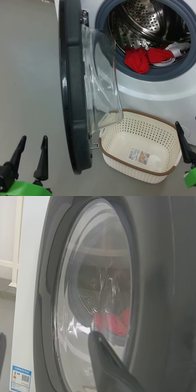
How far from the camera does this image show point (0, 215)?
1.25 m

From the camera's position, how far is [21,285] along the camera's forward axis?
530mm

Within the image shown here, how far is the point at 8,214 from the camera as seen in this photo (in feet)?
4.07

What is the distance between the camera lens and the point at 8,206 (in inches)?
48.04

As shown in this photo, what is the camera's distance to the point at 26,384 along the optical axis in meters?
0.64

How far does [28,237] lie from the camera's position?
487 millimetres
